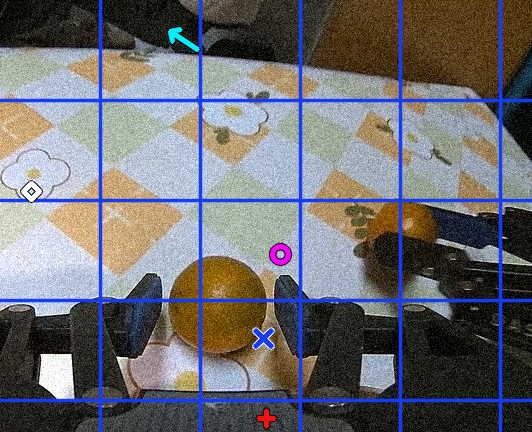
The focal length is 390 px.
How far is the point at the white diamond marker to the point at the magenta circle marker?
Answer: about 15.1cm
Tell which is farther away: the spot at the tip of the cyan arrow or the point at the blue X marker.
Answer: the spot at the tip of the cyan arrow
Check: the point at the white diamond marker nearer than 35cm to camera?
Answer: yes
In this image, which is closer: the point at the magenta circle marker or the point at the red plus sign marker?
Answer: the point at the red plus sign marker
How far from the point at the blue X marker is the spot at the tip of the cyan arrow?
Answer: about 88.1cm
